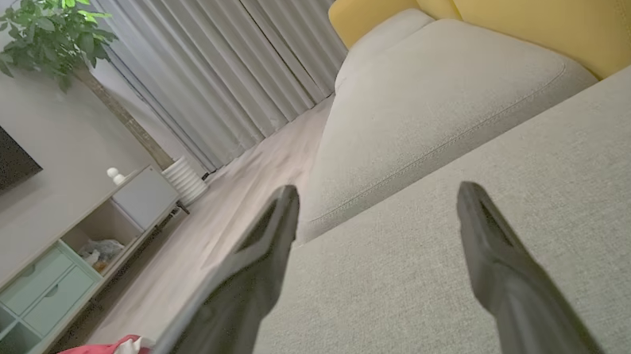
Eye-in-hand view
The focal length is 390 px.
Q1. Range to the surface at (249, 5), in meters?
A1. 3.618 m

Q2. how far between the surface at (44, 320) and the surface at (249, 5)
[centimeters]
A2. 280.9 cm

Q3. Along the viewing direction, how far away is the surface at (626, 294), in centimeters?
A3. 18.8 cm

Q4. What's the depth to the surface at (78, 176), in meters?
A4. 3.021 m

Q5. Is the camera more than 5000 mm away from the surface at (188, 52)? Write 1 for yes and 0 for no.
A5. 0

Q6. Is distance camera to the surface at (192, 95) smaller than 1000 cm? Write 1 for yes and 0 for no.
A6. 1

